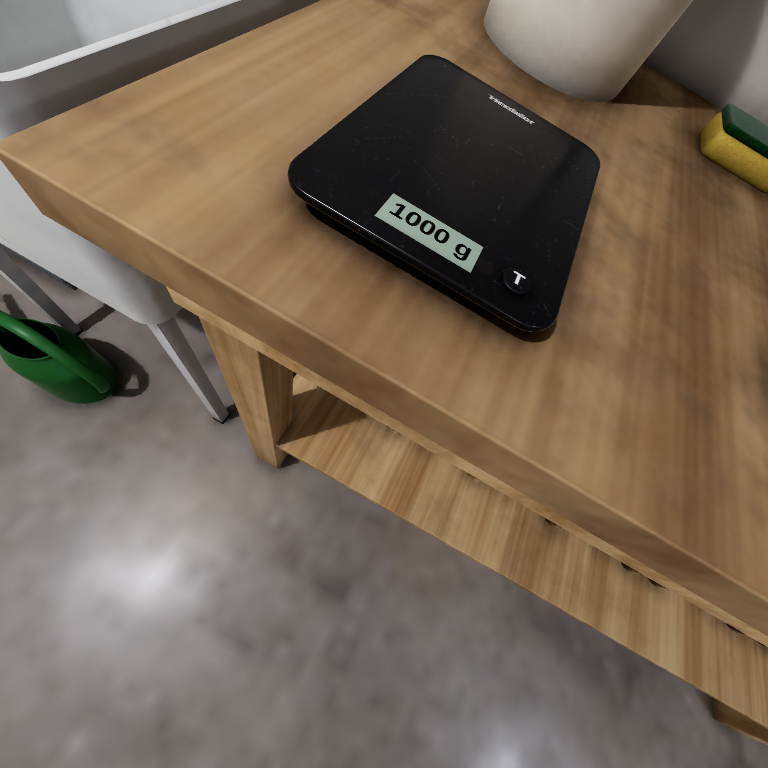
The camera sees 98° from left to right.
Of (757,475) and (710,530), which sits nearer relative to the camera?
(710,530)

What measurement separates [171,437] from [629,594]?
1.246 m

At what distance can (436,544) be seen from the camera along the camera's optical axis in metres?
1.008

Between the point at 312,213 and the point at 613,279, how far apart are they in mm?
216

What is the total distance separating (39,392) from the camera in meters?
0.901

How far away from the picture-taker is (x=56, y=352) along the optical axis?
0.715m

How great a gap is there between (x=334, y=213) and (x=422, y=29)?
306mm

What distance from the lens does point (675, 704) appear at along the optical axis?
1001 mm

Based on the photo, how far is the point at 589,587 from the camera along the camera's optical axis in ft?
2.549

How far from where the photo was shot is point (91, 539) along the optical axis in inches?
31.79

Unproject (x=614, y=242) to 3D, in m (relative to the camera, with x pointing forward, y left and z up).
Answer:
(0.262, -0.182, 0.112)

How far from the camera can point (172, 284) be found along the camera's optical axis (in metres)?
0.187

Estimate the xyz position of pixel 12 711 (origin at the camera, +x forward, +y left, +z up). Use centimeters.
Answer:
(67.0, 74.8, -66.0)

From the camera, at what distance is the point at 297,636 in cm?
83.5

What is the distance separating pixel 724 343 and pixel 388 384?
0.264 meters

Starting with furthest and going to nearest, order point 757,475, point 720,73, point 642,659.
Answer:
1. point 642,659
2. point 720,73
3. point 757,475

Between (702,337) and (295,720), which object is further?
(295,720)

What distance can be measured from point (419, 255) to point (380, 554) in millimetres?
961

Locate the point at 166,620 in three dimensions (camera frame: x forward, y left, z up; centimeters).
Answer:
(78.4, 51.2, -55.7)

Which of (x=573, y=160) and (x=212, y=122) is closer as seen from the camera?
(x=212, y=122)

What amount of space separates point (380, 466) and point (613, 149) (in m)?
0.650

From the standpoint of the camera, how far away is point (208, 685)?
2.488ft

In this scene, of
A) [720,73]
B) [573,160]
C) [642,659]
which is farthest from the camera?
[642,659]
